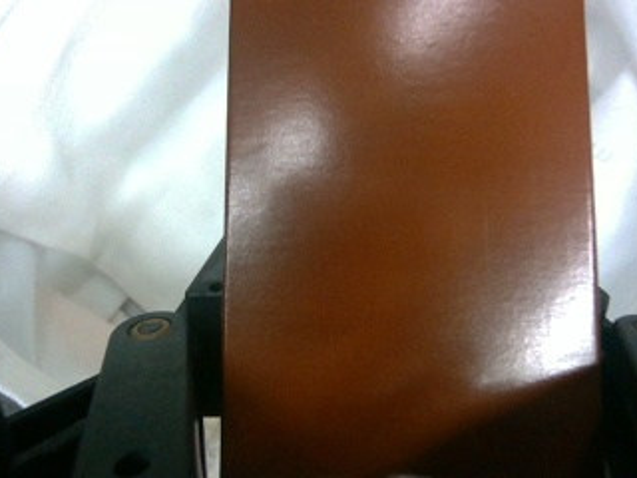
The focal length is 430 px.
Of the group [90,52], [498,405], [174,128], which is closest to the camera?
[498,405]

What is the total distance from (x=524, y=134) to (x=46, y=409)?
3.49 inches

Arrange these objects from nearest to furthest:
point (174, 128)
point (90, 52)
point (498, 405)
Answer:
1. point (498, 405)
2. point (90, 52)
3. point (174, 128)

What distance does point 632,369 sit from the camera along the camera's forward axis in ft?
0.204

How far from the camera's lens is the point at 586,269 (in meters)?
0.068

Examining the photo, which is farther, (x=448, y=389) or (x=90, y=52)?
(x=90, y=52)

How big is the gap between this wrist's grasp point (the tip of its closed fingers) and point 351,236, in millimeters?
42

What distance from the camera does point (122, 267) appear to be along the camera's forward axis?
22.4cm

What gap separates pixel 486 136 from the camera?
0.070 m

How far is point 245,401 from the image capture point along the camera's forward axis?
2.72 inches

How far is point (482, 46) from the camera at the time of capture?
0.071 metres

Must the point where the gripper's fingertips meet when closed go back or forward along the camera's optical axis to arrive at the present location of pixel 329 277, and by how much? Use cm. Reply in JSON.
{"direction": "back", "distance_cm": 4.1}

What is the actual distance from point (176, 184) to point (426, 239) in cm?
17.9

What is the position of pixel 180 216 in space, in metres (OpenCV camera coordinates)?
(-0.070, -0.012, 0.224)

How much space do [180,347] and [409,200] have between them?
0.044m

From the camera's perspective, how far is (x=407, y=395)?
0.222 ft

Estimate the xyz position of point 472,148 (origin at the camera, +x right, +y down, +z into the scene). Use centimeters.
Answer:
(2.5, -1.5, 7.0)

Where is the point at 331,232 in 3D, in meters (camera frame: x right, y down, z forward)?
(0.002, -0.001, 0.070)

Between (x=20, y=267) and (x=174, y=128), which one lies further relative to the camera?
(x=174, y=128)

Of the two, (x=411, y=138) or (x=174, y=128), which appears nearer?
(x=411, y=138)

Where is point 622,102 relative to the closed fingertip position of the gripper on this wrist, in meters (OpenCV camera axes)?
(0.112, -0.059, 0.062)

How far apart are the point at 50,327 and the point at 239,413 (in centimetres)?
16.8

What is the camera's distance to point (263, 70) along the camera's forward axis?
0.238ft

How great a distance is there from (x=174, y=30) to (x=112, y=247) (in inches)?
4.28

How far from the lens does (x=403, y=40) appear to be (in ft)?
0.235

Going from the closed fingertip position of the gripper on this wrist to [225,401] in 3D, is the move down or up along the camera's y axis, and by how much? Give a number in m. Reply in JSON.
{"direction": "down", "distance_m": 0.024}

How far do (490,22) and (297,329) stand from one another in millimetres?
60
